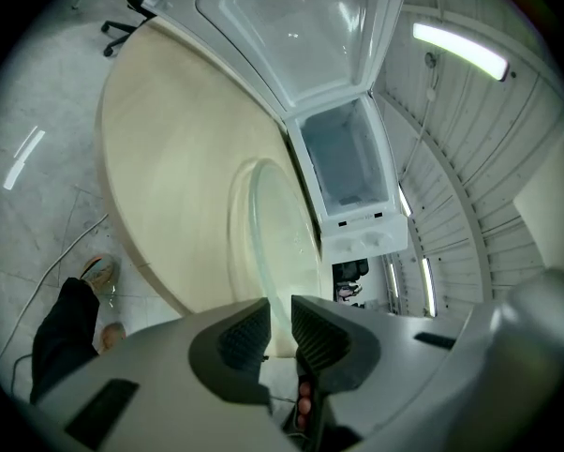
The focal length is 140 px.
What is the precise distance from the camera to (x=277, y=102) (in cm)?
24.0

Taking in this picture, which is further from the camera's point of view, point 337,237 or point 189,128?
point 337,237

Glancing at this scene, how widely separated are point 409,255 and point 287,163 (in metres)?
4.872

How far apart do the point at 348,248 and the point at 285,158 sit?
0.286 metres

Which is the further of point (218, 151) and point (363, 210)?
point (363, 210)

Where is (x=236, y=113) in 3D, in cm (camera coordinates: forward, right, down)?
(15.3, -6.0, -15.0)

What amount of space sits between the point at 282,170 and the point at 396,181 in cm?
29.6

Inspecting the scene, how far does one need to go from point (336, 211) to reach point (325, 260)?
146mm

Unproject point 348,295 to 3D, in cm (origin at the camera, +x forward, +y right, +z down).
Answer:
(379.2, 199.7, 211.3)

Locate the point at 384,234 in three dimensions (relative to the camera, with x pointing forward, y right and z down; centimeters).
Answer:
(32.2, 26.8, 2.3)

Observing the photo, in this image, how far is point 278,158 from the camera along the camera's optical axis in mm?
273

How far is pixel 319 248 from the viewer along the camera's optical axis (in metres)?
0.413

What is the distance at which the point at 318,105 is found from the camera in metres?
0.280

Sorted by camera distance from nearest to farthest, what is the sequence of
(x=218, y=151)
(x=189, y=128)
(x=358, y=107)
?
(x=189, y=128) < (x=218, y=151) < (x=358, y=107)

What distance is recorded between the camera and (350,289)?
12.045 feet

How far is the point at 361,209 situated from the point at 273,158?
0.269 m

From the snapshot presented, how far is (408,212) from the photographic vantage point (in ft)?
8.119

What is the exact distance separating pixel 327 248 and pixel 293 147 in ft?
0.945

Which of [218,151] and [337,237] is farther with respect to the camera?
[337,237]

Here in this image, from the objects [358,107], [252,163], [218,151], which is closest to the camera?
[218,151]

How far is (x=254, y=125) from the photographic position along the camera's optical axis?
7.79 inches

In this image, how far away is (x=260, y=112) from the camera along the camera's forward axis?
23.9 centimetres

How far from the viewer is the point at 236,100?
0.157 m
